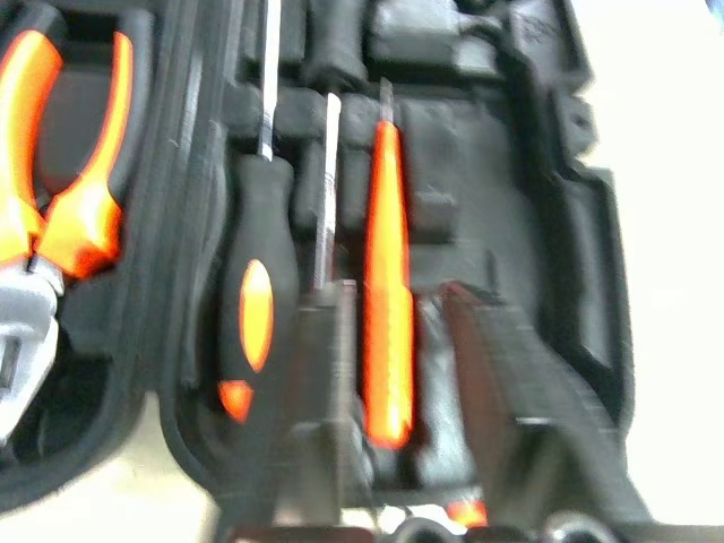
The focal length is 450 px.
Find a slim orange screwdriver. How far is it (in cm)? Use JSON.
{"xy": [388, 296], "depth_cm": 13.5}
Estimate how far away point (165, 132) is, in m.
0.138
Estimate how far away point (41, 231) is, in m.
0.127
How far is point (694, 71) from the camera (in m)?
0.210
